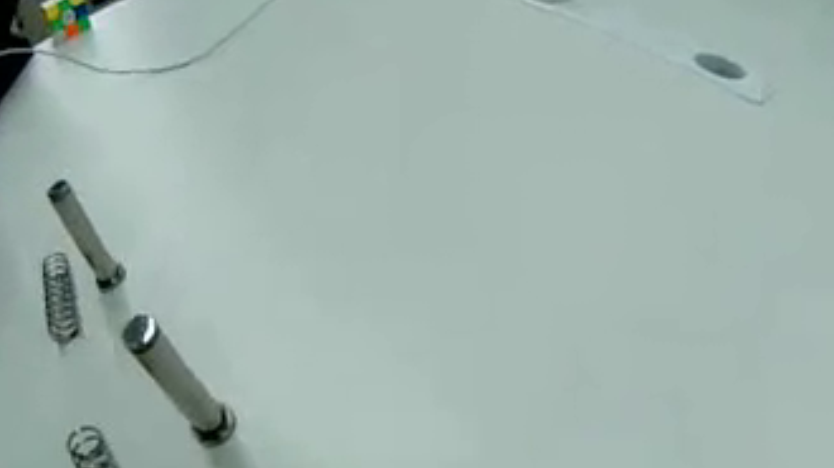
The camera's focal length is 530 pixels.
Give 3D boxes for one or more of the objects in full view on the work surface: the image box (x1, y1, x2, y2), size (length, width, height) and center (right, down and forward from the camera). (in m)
1. metal pin: [121, 314, 235, 445], [0.013, 0.009, 0.059], [-0.073, 0.047, 0.150] m

